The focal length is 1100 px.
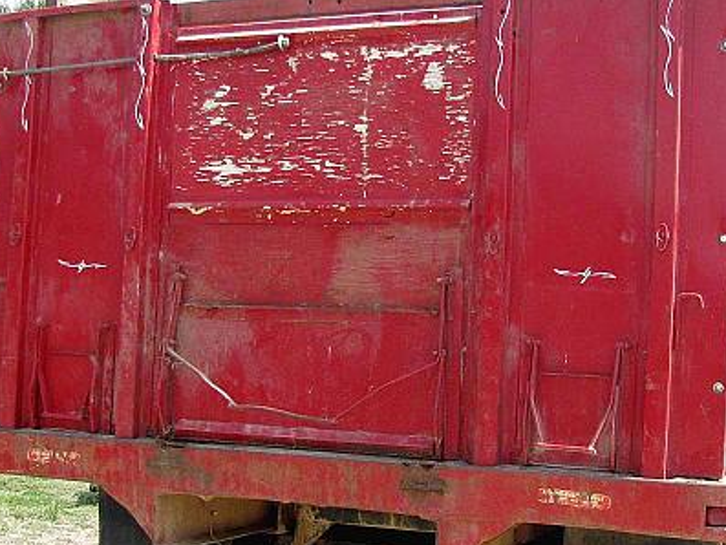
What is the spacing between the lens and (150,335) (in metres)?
4.22

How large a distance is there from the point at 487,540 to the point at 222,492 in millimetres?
986

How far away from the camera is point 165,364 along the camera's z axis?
13.8 feet

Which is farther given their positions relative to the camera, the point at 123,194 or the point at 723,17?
the point at 123,194

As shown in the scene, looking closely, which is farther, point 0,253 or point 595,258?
point 0,253

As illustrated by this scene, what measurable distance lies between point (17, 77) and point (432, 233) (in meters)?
1.94

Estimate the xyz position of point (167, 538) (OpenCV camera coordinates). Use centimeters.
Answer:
(-73, 100, 417)

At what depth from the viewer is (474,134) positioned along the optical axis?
150 inches

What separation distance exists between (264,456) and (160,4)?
1.79m

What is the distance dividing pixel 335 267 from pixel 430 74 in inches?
30.2

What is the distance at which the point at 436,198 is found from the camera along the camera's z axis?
3.84 meters

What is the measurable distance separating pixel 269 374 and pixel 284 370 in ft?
0.20

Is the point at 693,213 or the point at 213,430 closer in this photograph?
the point at 693,213

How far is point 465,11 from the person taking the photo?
3.85m

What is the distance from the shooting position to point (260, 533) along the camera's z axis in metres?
4.70

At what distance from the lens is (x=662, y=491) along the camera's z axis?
3332 millimetres

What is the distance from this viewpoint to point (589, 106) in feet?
11.9

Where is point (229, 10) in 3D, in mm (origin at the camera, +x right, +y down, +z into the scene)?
(-511, -1006, 4281)

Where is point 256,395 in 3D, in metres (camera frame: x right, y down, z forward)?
(-0.39, 0.45, 4.08)

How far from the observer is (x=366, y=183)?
395 centimetres

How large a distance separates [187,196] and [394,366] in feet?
3.49
